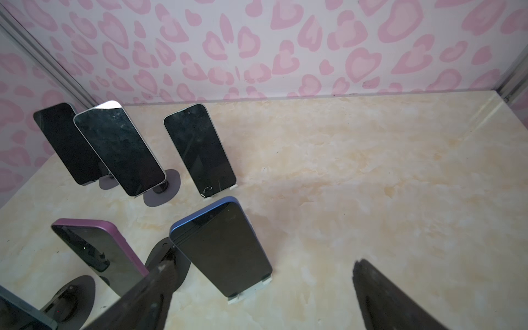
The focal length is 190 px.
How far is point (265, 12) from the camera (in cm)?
38.8
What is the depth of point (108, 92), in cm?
64.7
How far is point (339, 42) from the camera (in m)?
0.402
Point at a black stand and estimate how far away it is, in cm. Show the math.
Pixel: (68, 307)
Edges: (60, 289), (88, 316)
Apparent size = √((88 − 60)² + (316 − 289)²) = 39 px
True size ≈ 6.4 cm
Distance from the camera = focal length × true size ÷ apparent size = 190 × 6.4 ÷ 39 = 31.2 cm
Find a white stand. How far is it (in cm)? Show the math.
Pixel: (264, 282)
Edges: (228, 303), (272, 278)
Apparent size = √((272 − 228)² + (303 − 278)²) = 51 px
True size ≈ 7.0 cm
Distance from the camera = focal length × true size ÷ apparent size = 190 × 7.0 ÷ 51 = 26.1 cm
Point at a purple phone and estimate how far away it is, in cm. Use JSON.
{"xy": [94, 238], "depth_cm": 18.7}
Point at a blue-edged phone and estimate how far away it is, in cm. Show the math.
Pixel: (215, 237)
Edges: (195, 265), (254, 232)
Apparent size = √((254 − 195)² + (265 − 232)²) = 68 px
True size ≈ 7.2 cm
Distance from the camera = focal length × true size ÷ apparent size = 190 × 7.2 ÷ 68 = 20.1 cm
